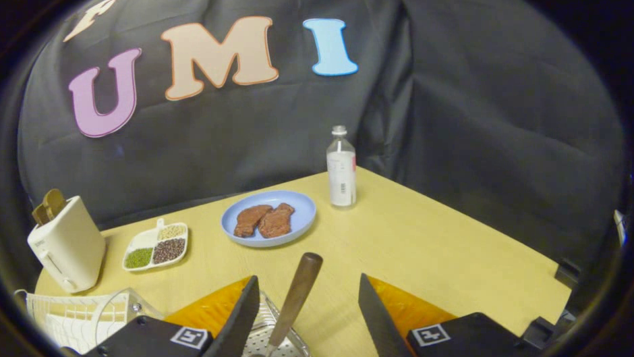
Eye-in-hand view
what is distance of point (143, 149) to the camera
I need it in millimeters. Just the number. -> 535
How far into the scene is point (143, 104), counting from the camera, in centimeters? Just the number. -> 48.6
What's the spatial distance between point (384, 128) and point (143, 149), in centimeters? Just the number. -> 94.5
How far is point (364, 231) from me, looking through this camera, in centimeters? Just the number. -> 40.8
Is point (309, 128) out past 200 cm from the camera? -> no
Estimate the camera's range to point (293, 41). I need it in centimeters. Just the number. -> 65.4
